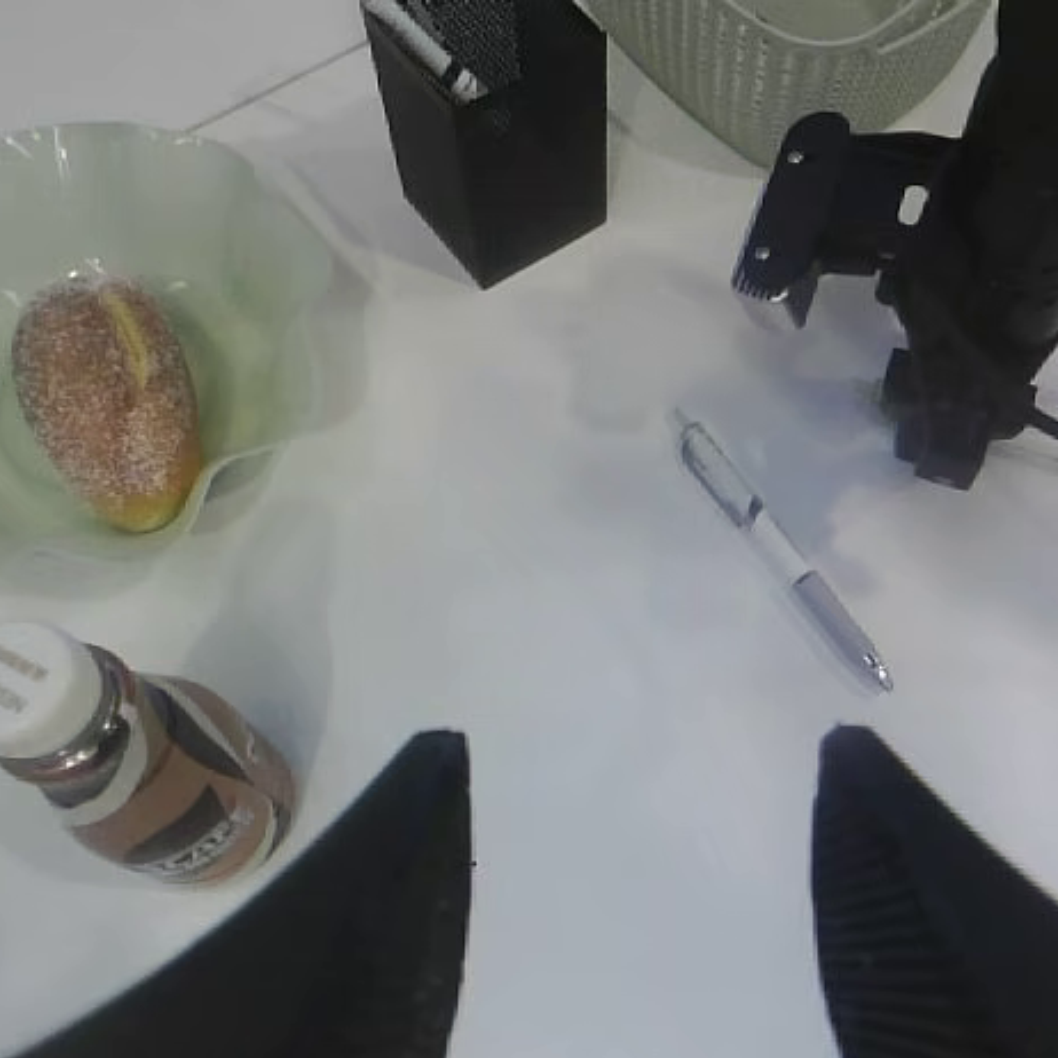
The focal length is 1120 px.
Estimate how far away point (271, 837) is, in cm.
39.5
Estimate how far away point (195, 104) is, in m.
0.58
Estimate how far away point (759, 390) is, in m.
0.51
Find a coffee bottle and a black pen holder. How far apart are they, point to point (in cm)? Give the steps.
Coffee bottle: at (145, 761), depth ≈ 31.2 cm
Black pen holder: at (500, 170), depth ≈ 47.4 cm
Offset in the image plane ≈ 22.6 cm
Depth offset = 47.4 - 31.2 = 16.2 cm
Distance = √(offset in the image plane² + depth offset²) = √(22.6² + 16.2²) = 27.8 cm
